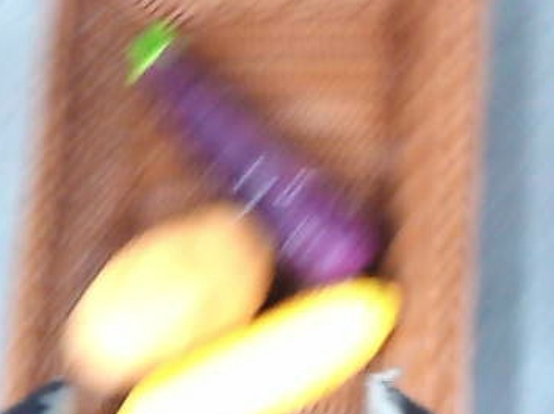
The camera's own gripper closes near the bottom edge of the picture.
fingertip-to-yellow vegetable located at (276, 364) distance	15.7 centimetres
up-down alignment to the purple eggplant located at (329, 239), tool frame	2.5 centimetres down
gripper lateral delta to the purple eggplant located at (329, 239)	4.1 centimetres right
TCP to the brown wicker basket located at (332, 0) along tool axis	25.6 centimetres
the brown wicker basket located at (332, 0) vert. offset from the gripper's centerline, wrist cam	6.6 centimetres up
